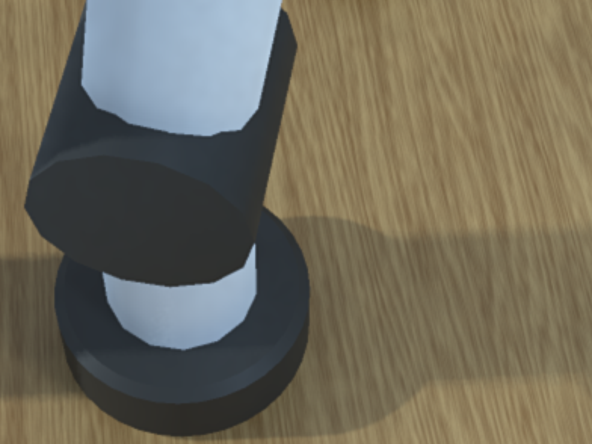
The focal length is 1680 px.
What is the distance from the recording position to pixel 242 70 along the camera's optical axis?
1.573ft

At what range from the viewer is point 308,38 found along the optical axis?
0.73 metres

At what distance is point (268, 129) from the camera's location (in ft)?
1.72

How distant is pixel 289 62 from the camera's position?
21.52 inches

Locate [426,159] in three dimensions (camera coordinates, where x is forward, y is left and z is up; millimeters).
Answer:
(695, -54, 26)

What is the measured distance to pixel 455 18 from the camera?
73.6cm

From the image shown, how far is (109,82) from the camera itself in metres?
0.49

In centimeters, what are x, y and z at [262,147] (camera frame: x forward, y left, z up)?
(51.9, 1.0, 2.3)

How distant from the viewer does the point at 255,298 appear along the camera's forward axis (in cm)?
61.9

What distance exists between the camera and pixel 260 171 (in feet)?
1.70

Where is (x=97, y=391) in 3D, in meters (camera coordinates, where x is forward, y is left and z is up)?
(0.616, 0.072, -0.062)

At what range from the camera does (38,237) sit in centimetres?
67.4
